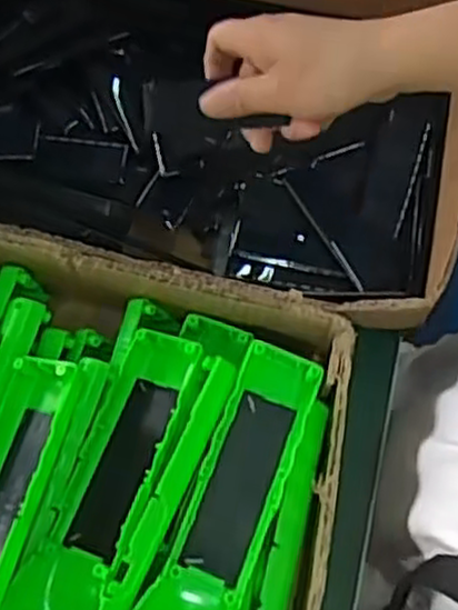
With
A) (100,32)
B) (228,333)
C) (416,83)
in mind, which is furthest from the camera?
(100,32)

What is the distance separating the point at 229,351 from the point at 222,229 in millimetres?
86

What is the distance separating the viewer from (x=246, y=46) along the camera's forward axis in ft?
1.435

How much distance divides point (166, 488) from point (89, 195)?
19.3cm

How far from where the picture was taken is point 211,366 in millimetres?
444

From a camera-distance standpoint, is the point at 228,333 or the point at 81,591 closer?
the point at 81,591

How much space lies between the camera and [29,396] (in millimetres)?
454

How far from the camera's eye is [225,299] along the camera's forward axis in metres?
0.459

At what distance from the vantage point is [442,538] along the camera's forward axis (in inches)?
15.18

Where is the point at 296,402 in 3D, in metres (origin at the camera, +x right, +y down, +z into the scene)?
(0.036, 0.051, 0.455)

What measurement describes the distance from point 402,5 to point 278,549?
0.348 metres

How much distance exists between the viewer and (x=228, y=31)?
0.445 meters

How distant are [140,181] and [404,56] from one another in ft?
0.645

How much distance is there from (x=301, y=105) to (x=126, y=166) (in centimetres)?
14.6

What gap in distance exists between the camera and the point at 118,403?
45.2 centimetres

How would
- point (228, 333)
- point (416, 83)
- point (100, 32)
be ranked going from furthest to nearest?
point (100, 32), point (228, 333), point (416, 83)

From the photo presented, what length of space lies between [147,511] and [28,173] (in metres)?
0.221

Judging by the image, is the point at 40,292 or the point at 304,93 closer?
the point at 304,93

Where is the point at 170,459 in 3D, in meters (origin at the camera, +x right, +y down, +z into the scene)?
(-0.030, 0.076, 0.425)

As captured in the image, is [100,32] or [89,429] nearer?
[89,429]

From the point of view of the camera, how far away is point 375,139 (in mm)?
532

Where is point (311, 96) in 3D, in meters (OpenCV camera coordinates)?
(0.045, -0.112, 0.424)

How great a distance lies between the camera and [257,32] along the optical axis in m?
0.429
